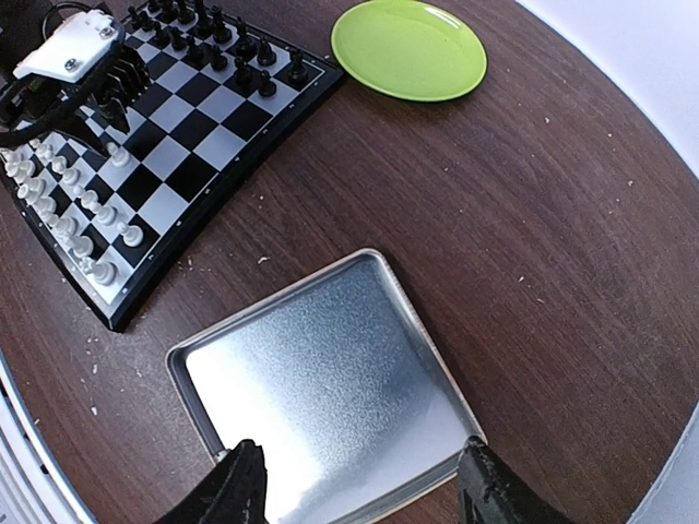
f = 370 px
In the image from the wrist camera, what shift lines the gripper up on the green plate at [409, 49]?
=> Right by 50 mm, up by 146 mm.
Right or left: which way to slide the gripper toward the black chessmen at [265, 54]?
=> Left.
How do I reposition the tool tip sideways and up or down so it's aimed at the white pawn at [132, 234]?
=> Left by 162 mm, up by 10 mm.
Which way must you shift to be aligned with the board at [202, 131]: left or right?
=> Left.
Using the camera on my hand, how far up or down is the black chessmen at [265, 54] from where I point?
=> Up by 138 mm.
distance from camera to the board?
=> ~268 mm.
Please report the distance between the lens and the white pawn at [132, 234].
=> ~234 mm.
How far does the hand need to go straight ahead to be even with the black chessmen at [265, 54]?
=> ~272 mm.
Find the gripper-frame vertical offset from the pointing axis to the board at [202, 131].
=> Up by 73 mm.
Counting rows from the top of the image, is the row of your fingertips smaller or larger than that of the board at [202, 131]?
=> Larger.
